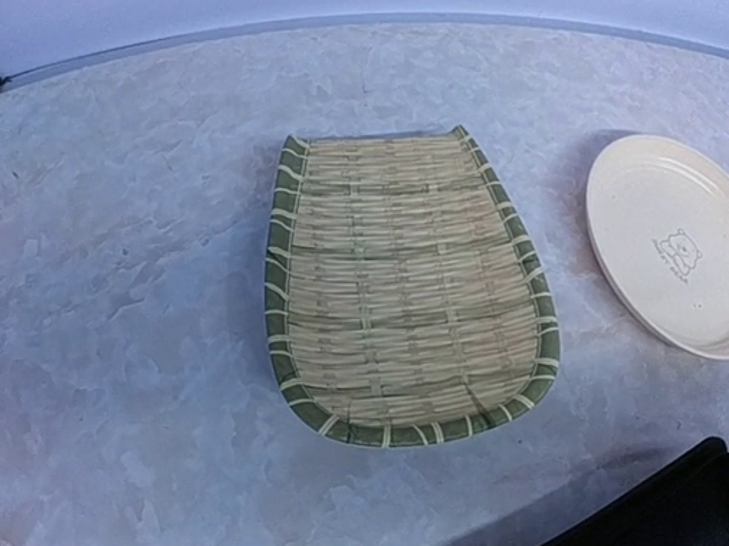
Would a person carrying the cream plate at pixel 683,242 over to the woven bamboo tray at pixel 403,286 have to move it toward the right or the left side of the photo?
left
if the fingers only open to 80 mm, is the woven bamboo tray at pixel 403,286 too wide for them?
yes
